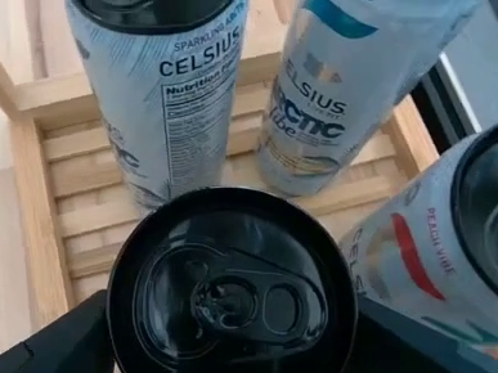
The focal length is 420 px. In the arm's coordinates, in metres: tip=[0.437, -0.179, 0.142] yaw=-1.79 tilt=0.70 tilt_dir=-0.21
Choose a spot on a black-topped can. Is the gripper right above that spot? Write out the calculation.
Black-topped can: pixel (233, 310)
Going straight down, the gripper lands at: (231, 305)
Offset right in the image ≈ -0.001 m
Offset up in the image ≈ -0.003 m
Image right, in the arm's axes = (cos(yaw), sin(yaw)) = (cos(-1.79), sin(-1.79)) = (-0.217, -0.976)
Image up, in the arm's axes = (-sin(yaw), cos(yaw)) = (0.976, -0.217)
Move = offset right · image right + offset up · image up = -0.001 · (-0.217, -0.976) + (-0.003) · (0.976, -0.217) = (-0.003, 0.002) m
Goal = tip + move = (0.437, -0.179) + (-0.003, 0.002) = (0.434, -0.177) m
Length of the move = √((-0.003)² + 0.002²) = 0.004 m
Lined up (within 0.02 m)? 0.004 < 0.02, so yes
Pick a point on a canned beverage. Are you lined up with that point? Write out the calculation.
Canned beverage: pixel (475, 255)
Going straight down, the gripper lands at: (231, 305)
Offset right in the image ≈ 0.056 m
Offset up in the image ≈ 0.009 m
Image right, in the arm's axes = (cos(yaw), sin(yaw)) = (cos(-1.79), sin(-1.79)) = (-0.217, -0.976)
Image up, in the arm's axes = (-sin(yaw), cos(yaw)) = (0.976, -0.217)
Move = offset right · image right + offset up · image up = 0.056 · (-0.217, -0.976) + 0.009 · (0.976, -0.217) = (-0.003, -0.057) m
Goal = tip + move = (0.437, -0.179) + (-0.003, -0.057) = (0.434, -0.236) m
Length of the move = √((-0.003)² + (-0.057)²) = 0.057 m
Lined up (within 0.02 m)? 0.057 ≥ 0.02, so no
